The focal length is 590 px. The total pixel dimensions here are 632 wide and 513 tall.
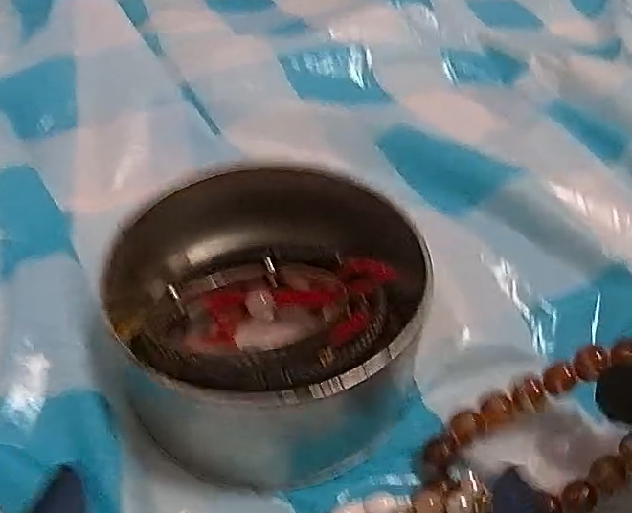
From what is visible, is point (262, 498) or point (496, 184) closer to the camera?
point (262, 498)

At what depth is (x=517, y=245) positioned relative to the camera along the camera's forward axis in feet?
0.796

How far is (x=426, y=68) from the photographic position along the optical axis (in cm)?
37.2

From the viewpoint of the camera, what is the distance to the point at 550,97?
330mm

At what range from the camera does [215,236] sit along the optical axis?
0.212 metres

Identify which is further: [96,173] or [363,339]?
[96,173]

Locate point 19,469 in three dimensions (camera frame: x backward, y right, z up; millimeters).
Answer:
(-150, -87, -61)

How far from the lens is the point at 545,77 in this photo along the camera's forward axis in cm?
35.7

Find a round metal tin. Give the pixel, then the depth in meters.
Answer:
(270, 352), 0.162 meters

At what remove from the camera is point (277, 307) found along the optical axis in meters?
0.210

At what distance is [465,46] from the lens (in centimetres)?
40.7

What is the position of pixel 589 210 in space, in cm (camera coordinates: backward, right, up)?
(-25.0, 12.5, 2.3)

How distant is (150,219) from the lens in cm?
19.4

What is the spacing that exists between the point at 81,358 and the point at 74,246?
5.3cm

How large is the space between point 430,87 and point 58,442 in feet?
0.971

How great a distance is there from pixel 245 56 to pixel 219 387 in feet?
0.826

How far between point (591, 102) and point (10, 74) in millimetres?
342

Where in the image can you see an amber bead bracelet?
[518, 407]

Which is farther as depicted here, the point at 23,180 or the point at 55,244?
the point at 23,180
